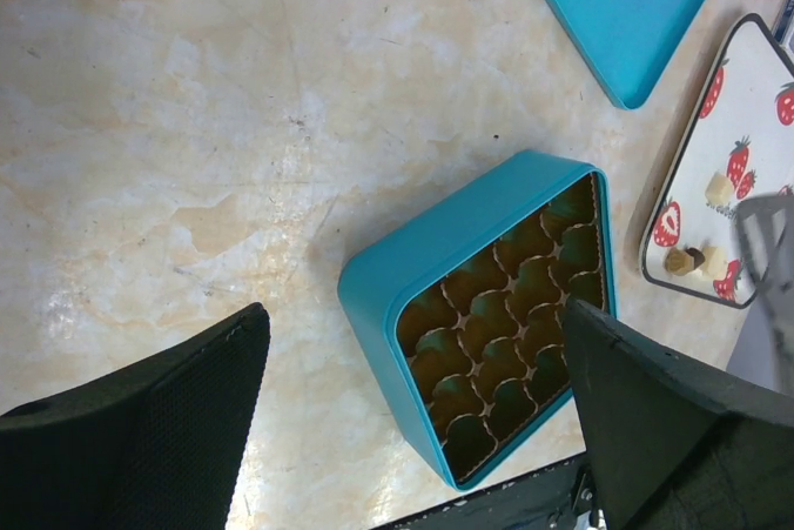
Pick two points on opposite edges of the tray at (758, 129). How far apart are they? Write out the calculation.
Actual size ~ 27.1 cm
Edge pixels: (690, 293), (788, 59)
Size in pixels = sqrt((788 - 690)**2 + (293 - 59)**2) = 254 px
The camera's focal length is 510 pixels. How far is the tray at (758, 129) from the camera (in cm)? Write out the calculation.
Depth = focal length * actual size / size in pixels = 510 * 27.1 / 254 = 54.4 cm
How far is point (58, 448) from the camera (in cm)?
6.1
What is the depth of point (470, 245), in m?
0.281
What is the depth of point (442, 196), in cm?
33.6
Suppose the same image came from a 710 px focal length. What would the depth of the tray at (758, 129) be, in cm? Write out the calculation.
Depth = focal length * actual size / size in pixels = 710 * 27.1 / 254 = 75.8 cm
